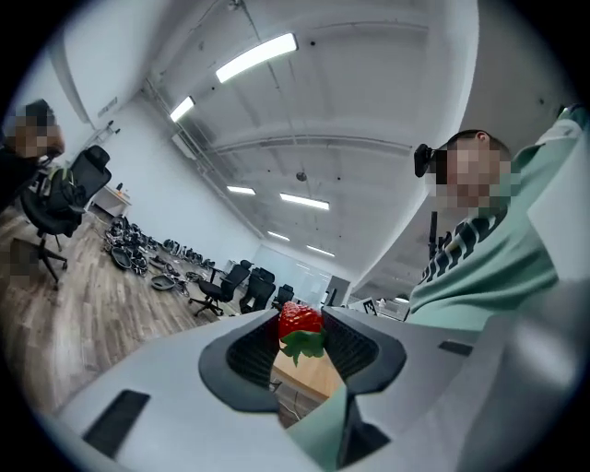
Q1. Can you tell how far pixel 347,258 is from the camera, in feet? Reply in plain English.
A1. The distance between the lens and pixel 347,258 is 20.0 feet.

Q2. Checking: how far is pixel 350,132 from my camera right now, in feet? Reply in plain English.
A2. Pixel 350,132 sits 5.9 feet from the camera.

Q3. Need the camera-distance difference: pixel 182,199 minus pixel 385,169. I need it in feet. Reply in plain English.
A3. The depth gap between pixel 385,169 and the farther pixel 182,199 is 5.2 feet.

Q4. Order pixel 252,130 and pixel 419,251 by distance to the camera: which is closest? Reply in plain English.
A4. Comparing how far pixel 252,130 and pixel 419,251 are from the camera, the nearer is pixel 252,130.

Q5. Is the camera more than 8 feet away from pixel 206,206?
A5. Yep

Q6. How far from pixel 206,206 is pixel 252,130, in feet? Reply in plain English.
A6. A string stretched from pixel 252,130 to pixel 206,206 would measure 11.5 feet.

